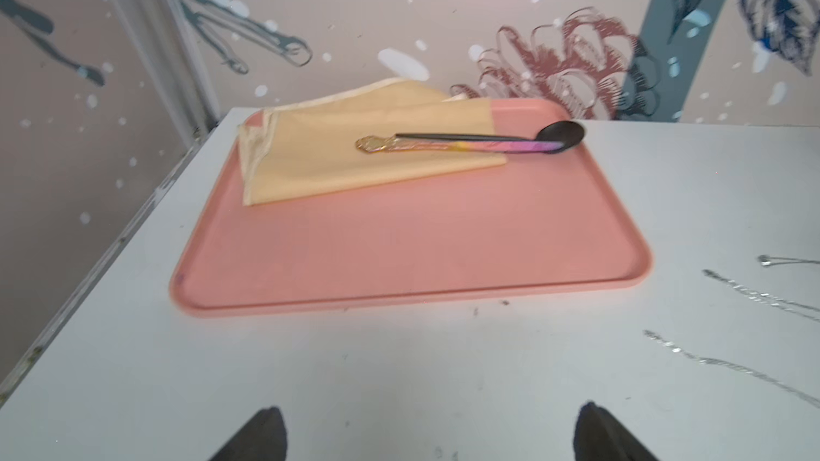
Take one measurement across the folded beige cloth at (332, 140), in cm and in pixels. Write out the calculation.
Real size ≈ 27.6 cm
Edge pixels: (239, 156), (491, 114)
Size in the image = √((491 − 239)² + (156 − 114)²) = 255 px
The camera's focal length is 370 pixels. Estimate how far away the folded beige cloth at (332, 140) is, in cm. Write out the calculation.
Depth = focal length × real size / size in the image = 370 × 27.6 / 255 = 40.0 cm
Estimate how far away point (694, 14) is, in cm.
41.6
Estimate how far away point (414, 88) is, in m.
0.447
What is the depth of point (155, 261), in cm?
30.1
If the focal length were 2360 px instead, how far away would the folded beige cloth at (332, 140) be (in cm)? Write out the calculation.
Depth = focal length × real size / size in the image = 2360 × 27.6 / 255 = 255.4 cm
